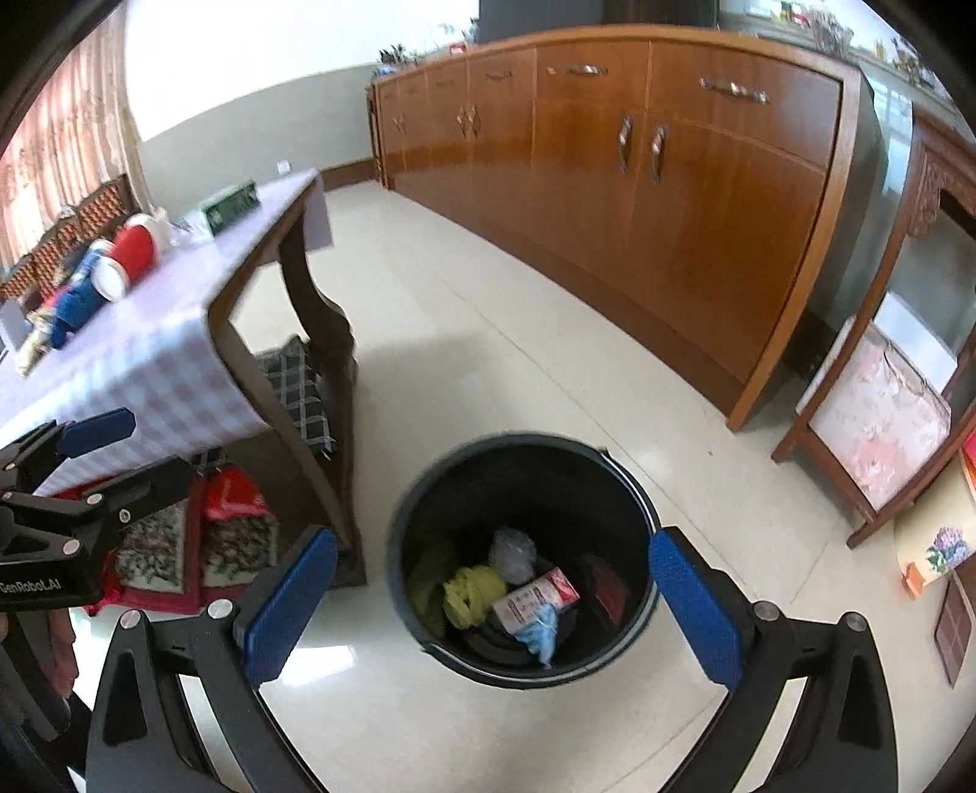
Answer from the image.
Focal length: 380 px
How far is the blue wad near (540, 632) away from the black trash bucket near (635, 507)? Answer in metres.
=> About 0.210 m.
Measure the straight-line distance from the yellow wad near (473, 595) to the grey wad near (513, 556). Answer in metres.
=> My estimate is 0.072 m.
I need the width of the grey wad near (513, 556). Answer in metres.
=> Best guess: 0.061 m.
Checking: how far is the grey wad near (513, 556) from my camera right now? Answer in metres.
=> I'd estimate 0.451 m.
